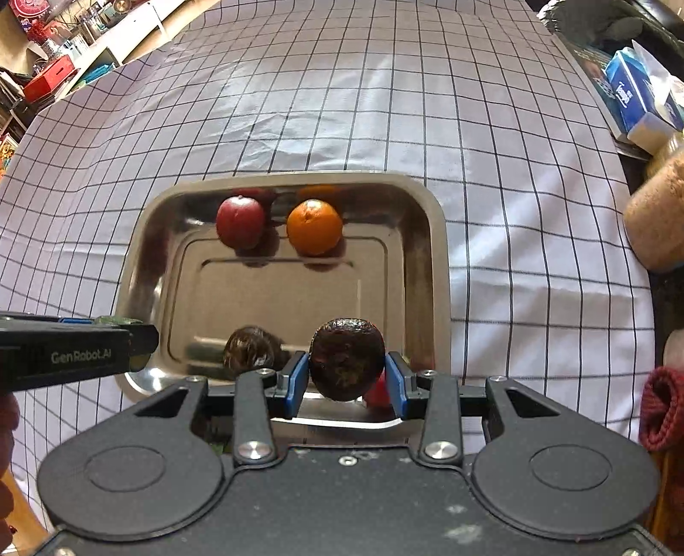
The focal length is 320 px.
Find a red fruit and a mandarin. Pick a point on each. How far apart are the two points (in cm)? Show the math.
Red fruit: pixel (240, 217), depth: about 22.5 cm
Mandarin: pixel (314, 224), depth: about 22.2 cm
Difference across the image: about 5.7 cm
Depth difference = 22.5 - 22.2 = 0.3 cm
Distance = sqrt(difference across the image^2 + depth difference^2) = sqrt(5.7^2 + 0.3^2) = 5.7 cm
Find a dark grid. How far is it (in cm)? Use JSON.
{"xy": [276, 85], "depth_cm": 32.4}
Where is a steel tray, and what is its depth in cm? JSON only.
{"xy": [184, 282], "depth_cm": 25.2}
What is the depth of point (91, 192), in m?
0.307
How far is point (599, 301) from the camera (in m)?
0.217
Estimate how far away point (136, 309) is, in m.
0.225
